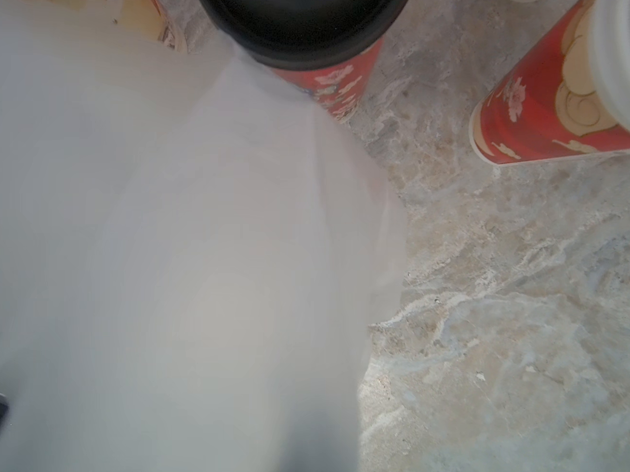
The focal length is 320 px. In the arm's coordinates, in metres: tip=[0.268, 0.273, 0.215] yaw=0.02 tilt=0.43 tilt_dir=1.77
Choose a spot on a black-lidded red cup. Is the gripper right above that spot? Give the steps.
Black-lidded red cup: at (308, 6)
Going straight down, the gripper lands at: (341, 285)
Error right in the image ≈ -0.009 m
Error up in the image ≈ 0.123 m
Image right, in the arm's axes = (cos(yaw), sin(yaw)) = (cos(0.02), sin(0.02)) = (1.000, 0.020)
Image up, in the arm's axes = (-sin(yaw), cos(yaw)) = (-0.020, 1.000)
Move = error right × image right + error up × image up = -0.009 × (1.000, 0.020) + 0.123 × (-0.020, 1.000) = (-0.011, 0.123) m
Goal = tip + move = (0.268, 0.273) + (-0.011, 0.123) = (0.257, 0.396) m
Length of the move = √((-0.011)² + 0.123²) = 0.123 m
Lined up (within 0.02 m)? 0.123 ≥ 0.02, so no
